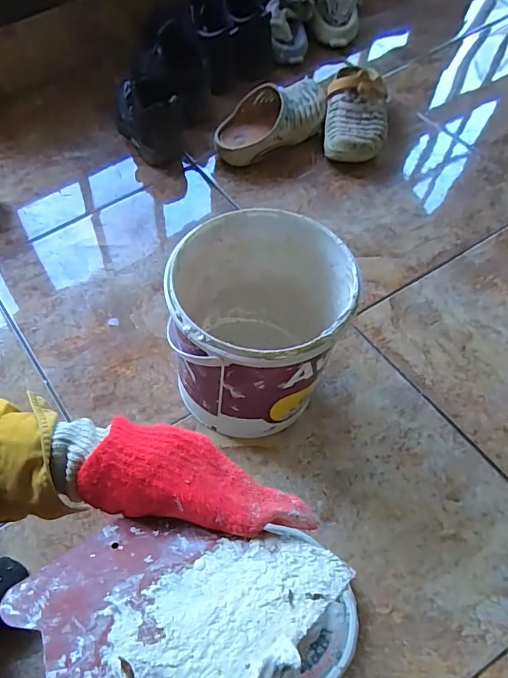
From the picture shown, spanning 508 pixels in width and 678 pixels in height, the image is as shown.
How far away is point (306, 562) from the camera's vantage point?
239 millimetres

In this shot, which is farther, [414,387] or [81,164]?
[81,164]

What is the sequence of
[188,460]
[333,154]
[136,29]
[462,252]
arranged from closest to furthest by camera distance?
[188,460] < [462,252] < [333,154] < [136,29]

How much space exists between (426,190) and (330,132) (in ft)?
0.603

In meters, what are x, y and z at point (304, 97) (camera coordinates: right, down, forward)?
(0.071, -0.390, 0.874)

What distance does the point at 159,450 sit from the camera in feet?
0.863

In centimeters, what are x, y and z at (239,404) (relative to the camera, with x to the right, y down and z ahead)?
(-1.9, 7.6, 47.7)

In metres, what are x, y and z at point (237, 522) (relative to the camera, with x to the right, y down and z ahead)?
(-0.010, 0.111, 0.249)

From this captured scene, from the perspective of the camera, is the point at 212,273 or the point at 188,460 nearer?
the point at 188,460

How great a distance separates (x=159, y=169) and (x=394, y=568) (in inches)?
28.49

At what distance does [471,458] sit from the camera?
0.566m

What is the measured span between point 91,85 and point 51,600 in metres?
0.978

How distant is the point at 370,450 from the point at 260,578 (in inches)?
14.03

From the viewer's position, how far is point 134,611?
19.9 centimetres

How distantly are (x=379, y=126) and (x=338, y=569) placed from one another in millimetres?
788

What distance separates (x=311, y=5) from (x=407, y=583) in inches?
41.84

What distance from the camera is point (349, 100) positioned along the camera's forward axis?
2.786 feet

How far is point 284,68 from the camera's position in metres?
1.019

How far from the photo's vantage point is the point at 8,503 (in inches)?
10.47

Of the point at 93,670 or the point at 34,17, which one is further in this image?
the point at 34,17

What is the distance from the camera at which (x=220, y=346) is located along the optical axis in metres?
0.398

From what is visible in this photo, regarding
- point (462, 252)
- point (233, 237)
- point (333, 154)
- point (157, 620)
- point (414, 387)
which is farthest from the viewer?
point (333, 154)

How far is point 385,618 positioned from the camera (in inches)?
17.56
